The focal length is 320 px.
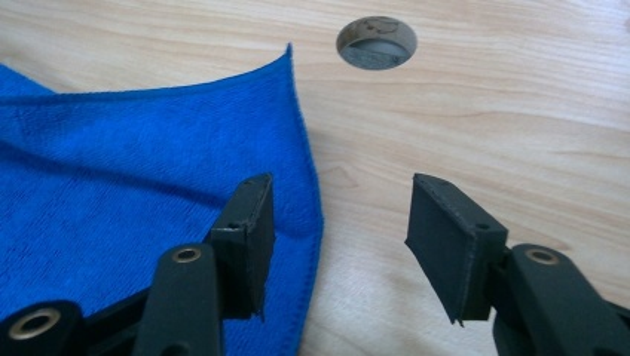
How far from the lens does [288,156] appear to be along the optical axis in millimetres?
159

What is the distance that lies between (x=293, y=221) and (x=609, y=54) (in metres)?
0.200

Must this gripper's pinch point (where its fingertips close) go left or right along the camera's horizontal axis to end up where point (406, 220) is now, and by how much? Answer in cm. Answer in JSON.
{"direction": "right", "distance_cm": 3.3}

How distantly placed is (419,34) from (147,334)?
0.699 ft

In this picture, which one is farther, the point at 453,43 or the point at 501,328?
the point at 453,43

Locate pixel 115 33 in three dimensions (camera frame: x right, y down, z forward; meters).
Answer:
(-0.146, -0.106, 0.234)

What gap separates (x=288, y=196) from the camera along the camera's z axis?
15.0cm

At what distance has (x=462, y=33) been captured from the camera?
20.0 cm

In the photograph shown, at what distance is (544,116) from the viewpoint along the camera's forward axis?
166 millimetres

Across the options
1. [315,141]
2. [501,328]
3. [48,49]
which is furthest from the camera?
[48,49]

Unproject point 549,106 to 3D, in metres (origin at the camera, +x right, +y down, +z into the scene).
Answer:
(0.123, -0.038, 0.168)

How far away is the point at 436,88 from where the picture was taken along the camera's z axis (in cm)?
18.1

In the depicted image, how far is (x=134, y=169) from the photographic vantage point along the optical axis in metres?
0.164

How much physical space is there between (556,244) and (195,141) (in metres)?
0.173

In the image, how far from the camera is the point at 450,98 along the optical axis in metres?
0.177

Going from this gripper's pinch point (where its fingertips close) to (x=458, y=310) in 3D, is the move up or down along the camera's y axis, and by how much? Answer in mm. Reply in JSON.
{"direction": "down", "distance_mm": 25}

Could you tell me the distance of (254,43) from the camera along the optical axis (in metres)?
0.214

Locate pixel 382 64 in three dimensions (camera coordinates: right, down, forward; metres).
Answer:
(0.042, -0.069, 0.196)

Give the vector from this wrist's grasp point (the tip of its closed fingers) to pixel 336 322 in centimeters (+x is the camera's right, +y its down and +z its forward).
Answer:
(0.0, 5.2, 1.7)

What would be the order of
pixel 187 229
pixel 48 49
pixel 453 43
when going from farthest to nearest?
pixel 48 49
pixel 453 43
pixel 187 229

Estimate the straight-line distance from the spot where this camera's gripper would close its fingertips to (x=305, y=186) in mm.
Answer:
43

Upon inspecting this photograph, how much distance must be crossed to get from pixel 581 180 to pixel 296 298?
14.0 cm

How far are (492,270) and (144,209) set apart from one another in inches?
6.05

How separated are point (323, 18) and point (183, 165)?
138 mm

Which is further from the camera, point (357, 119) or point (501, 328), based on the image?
point (357, 119)

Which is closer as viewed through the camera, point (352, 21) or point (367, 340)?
point (367, 340)

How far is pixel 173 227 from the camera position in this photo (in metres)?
0.155
